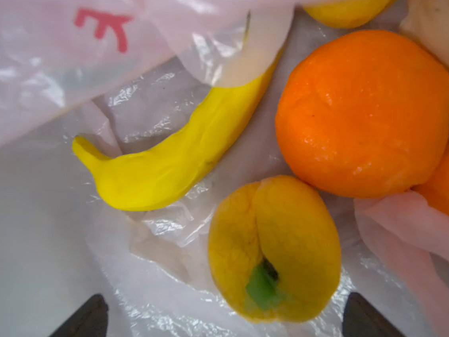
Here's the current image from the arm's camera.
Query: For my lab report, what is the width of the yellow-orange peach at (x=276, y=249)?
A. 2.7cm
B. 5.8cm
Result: B
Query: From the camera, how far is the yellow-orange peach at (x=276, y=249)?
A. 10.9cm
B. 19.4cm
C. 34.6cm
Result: A
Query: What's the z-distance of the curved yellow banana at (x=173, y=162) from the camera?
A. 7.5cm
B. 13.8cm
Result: B
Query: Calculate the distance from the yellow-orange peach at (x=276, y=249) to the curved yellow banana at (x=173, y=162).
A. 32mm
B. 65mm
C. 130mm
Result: B
